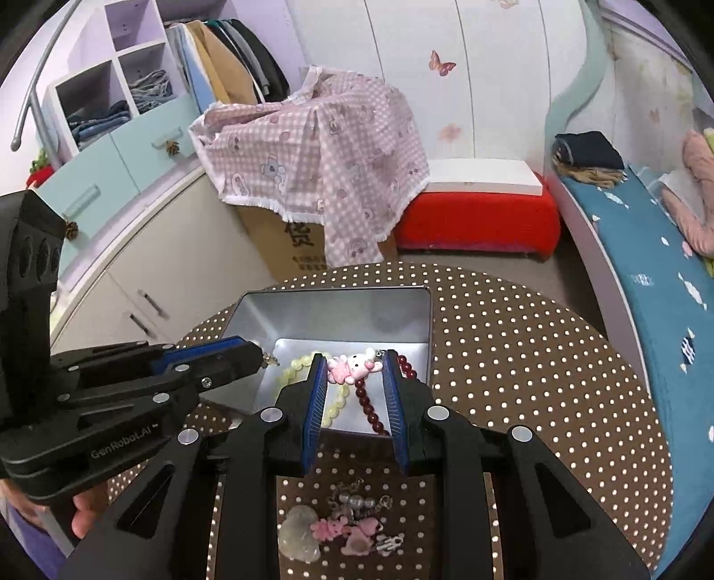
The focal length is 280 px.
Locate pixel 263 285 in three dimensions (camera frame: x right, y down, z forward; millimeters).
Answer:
(-366, -50, 1099)

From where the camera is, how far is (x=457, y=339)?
0.212 meters

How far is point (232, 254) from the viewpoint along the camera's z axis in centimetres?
92.7

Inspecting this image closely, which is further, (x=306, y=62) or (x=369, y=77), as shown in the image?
(x=306, y=62)

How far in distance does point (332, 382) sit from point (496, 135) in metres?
1.435

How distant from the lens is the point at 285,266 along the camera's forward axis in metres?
1.070

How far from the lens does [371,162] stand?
2.576 ft

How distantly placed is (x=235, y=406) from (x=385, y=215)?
0.811 metres

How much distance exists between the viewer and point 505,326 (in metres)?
0.205

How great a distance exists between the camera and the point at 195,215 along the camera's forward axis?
75.0 cm

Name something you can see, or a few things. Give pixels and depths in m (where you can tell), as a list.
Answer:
- pink kitty charm (353, 368): 0.123 m
- table (536, 379): 0.167 m
- silver metal box (330, 312): 0.204 m
- pale jade pendant (299, 533)
- pale green bead bracelet (338, 403)
- dark red bead bracelet (368, 410)

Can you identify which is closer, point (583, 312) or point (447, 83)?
point (583, 312)

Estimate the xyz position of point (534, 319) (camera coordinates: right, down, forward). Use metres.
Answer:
(0.157, 0.019, 0.200)

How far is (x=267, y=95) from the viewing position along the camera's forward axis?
95.1 centimetres

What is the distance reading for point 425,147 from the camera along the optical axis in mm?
1214

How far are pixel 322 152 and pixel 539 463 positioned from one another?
0.697 meters

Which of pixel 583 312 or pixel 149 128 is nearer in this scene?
pixel 149 128

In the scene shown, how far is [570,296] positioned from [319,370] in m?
1.286
